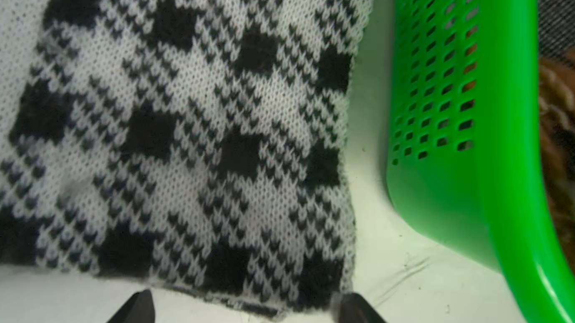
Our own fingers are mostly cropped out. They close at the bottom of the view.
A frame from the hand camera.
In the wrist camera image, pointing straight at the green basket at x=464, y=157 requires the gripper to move up.
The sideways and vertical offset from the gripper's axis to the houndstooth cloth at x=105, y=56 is 58 mm left and 69 mm up.
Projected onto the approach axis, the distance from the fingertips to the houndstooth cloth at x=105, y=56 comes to 51 mm.
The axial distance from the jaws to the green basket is 28 mm.
